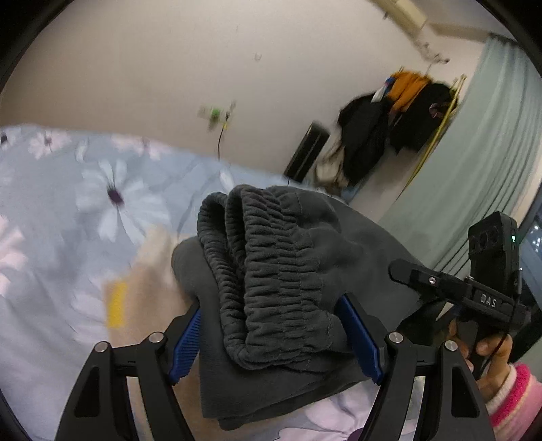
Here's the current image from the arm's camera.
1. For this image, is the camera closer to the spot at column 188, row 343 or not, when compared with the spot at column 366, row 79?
Yes.
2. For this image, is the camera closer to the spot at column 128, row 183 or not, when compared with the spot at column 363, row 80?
Yes.
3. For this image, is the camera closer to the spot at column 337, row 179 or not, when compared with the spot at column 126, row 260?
No.
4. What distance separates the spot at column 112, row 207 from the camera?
~25.0 centimeters.
